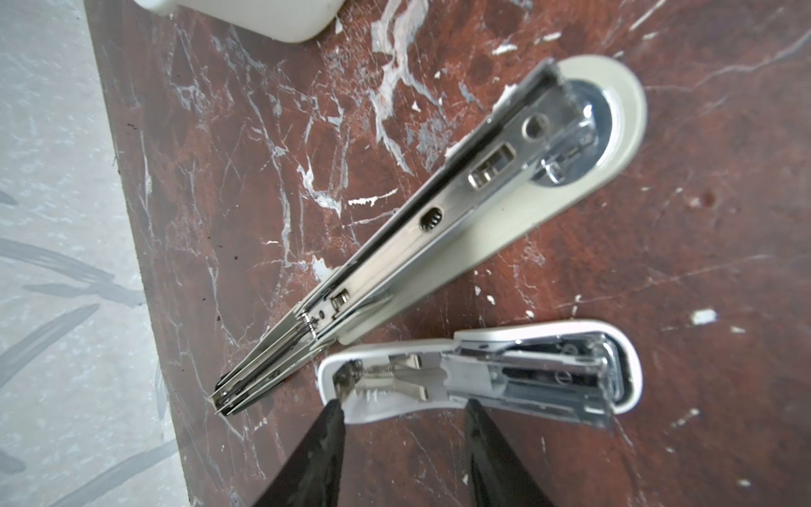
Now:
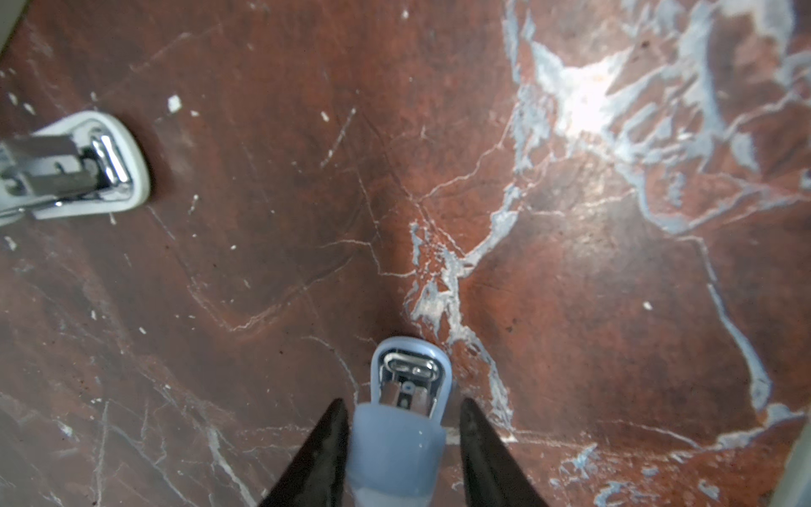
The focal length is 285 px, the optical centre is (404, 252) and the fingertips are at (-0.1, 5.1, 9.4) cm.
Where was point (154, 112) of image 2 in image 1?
[665, 320]
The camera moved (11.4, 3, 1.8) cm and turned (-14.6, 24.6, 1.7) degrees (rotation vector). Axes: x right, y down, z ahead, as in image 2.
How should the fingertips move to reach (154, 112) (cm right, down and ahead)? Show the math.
Same point in image 1: (665, 320)
Lens distortion: small
With the camera's turn undone = (665, 320) rotated by (14.6, -24.6, -1.7) degrees = (493, 234)
Disparity in x = 493 - 154 = 339 px
Pixels from centre = 493 - 404 = 89 px
Depth = (focal length * move right - pixels from centre * move ahead) / disparity = (285 * 11.4 - 89 * 1.8) / 339 = (3249 - 160.2) / 339 = 3088.8 / 339 = 9.1 cm
Right of the camera ≈ -8.0 cm
Down from the camera ≈ -4.2 cm
From the fingertips = (right, down, depth) - fingertips = (-8.0, -4.2, 9.1) - (-0.1, 5.1, 9.4) = (-7.9, -9.3, -0.3) cm
Is that point where the fingertips would close? no
